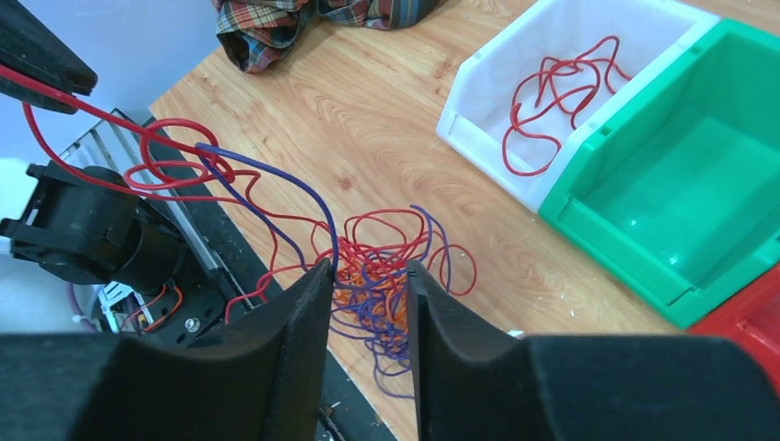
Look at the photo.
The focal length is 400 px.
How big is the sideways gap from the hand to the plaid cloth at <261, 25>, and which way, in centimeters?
left by 14.1 centimeters
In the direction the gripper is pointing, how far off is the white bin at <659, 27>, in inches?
9.1 inches
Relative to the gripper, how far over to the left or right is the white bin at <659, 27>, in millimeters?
right by 218 millimeters
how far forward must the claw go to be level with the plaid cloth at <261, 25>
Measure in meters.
0.386 meters
